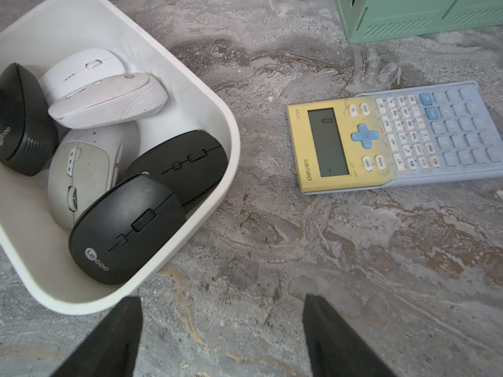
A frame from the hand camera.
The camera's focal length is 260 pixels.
From where the picture was taken, the storage box near column 75, row 21 is about 25 cm away.
The TCP must translate sideways to align with the storage box near column 75, row 21, by 15 cm left.
Of the black mouse near column 123, row 228 and the white mouse near column 123, row 98, the fingertips are closer to the black mouse.
Relative to where the jaws point in the wrist view, the storage box near column 75, row 21 is 9 cm up.
